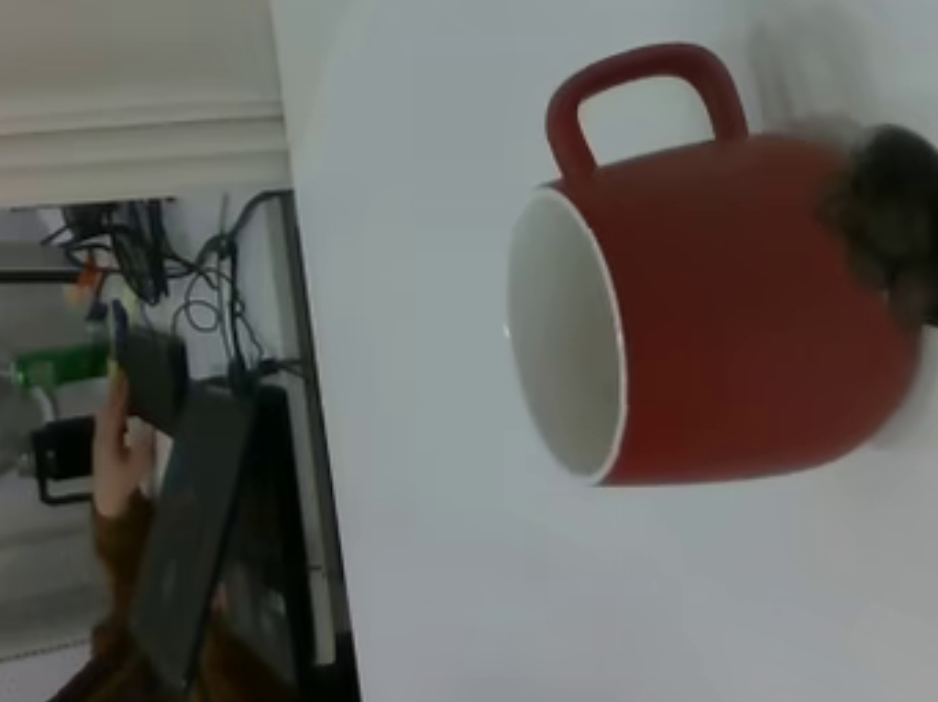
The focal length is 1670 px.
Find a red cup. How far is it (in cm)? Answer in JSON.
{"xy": [700, 334], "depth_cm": 40.3}
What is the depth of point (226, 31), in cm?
106.0
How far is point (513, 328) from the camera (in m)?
0.461
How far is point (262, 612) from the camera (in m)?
1.593
